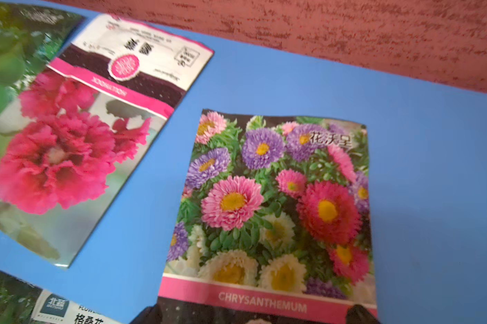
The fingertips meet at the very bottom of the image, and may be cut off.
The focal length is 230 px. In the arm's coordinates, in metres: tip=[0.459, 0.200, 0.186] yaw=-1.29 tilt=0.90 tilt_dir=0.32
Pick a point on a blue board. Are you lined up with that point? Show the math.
Blue board: pixel (460, 200)
Where the gripper would land if lowered vertically: (253, 317)
Error right in the picture ≈ 0.120 m
Error up in the picture ≈ 0.057 m
Picture right, in the arm's axes = (cos(yaw), sin(yaw)) = (cos(-1.29), sin(-1.29)) = (0.277, -0.961)
Picture up, in the arm's axes = (-sin(yaw), cos(yaw)) = (0.961, 0.277)
Move = error right · picture right + error up · picture up = 0.120 · (0.277, -0.961) + 0.057 · (0.961, 0.277) = (0.088, -0.100) m
New position = tip + move = (0.459, 0.200) + (0.088, -0.100) = (0.547, 0.100) m
Distance to move = √(0.088² + (-0.100)²) = 0.133 m
Lined up (within 0.02 m)? 0.133 ≥ 0.02, so no
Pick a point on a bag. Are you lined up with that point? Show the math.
Bag: pixel (274, 208)
Where the gripper would land if lowered vertically: (253, 317)
Error right in the picture ≈ 0.012 m
Error up in the picture ≈ 0.053 m
Picture right, in the arm's axes = (cos(yaw), sin(yaw)) = (cos(-1.29), sin(-1.29)) = (0.277, -0.961)
Picture up, in the arm's axes = (-sin(yaw), cos(yaw)) = (0.961, 0.277)
Move = error right · picture right + error up · picture up = 0.012 · (0.277, -0.961) + 0.053 · (0.961, 0.277) = (0.054, 0.003) m
New position = tip + move = (0.459, 0.200) + (0.054, 0.003) = (0.513, 0.203) m
Distance to move = √(0.054² + 0.003²) = 0.054 m
Lined up (within 0.02 m)? 0.054 ≥ 0.02, so no
